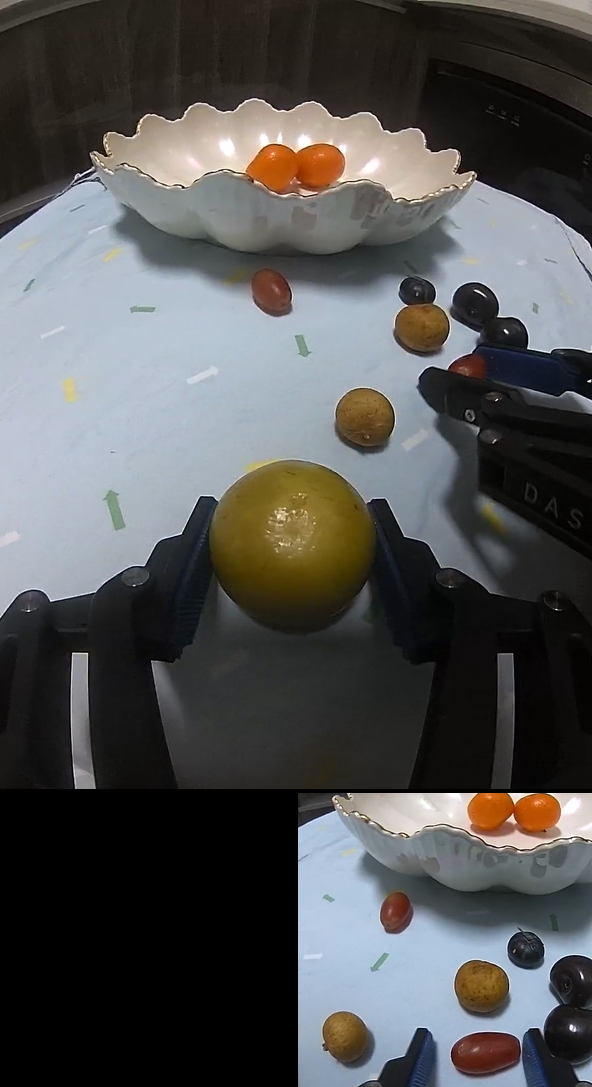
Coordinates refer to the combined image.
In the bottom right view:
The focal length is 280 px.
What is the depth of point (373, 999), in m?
0.142
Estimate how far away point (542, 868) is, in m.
0.139
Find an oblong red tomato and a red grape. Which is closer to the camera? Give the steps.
Oblong red tomato: at (486, 1053), depth ≈ 11.2 cm
Red grape: at (395, 911), depth ≈ 16.9 cm
Depths: 11.2 < 16.9
Closer to the camera: oblong red tomato
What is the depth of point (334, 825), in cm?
28.6
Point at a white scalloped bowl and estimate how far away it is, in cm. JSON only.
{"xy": [474, 866], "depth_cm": 14.2}
